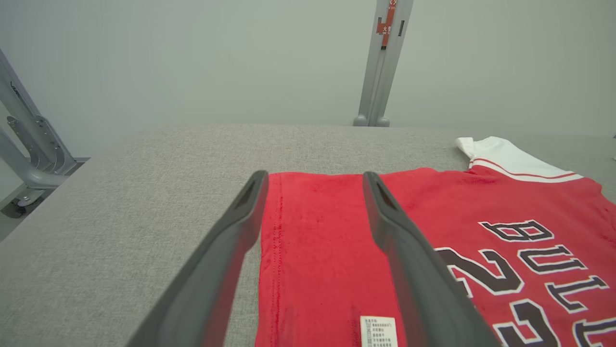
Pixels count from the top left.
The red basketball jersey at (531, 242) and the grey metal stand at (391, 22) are 54.8 cm apart.
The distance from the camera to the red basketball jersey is 22.4 cm.
